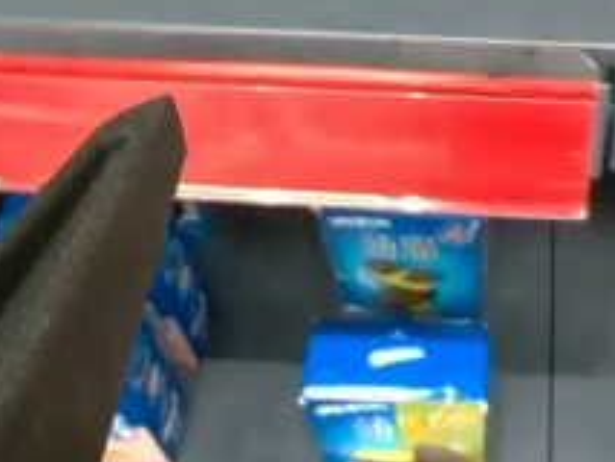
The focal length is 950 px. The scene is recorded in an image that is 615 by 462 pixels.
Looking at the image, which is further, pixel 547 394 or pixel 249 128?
pixel 547 394

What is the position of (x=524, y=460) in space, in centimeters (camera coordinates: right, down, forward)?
(13.4, 14.2, 58.5)

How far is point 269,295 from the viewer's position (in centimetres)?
65.1

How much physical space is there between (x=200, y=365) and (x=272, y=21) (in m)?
0.40

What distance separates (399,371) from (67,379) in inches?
15.40

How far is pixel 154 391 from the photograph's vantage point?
55.8 cm

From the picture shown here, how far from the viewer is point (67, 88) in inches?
10.06

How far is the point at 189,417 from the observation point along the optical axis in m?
0.61

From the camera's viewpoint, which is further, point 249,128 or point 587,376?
point 587,376

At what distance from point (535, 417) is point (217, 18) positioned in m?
0.42

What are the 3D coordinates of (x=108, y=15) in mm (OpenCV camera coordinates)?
(-50, -56, 256)

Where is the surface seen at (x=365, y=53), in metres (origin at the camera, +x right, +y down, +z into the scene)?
(0.015, -0.046, 0.243)

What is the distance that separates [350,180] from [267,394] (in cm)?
36.7

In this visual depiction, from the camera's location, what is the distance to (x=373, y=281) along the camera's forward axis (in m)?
0.60

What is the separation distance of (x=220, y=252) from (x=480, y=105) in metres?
0.45

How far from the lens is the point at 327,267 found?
0.65 m

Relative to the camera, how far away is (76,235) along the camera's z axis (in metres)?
0.10

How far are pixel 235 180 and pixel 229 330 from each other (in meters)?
0.39

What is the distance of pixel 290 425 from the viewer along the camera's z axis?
1.948 feet

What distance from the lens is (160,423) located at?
1.848 ft
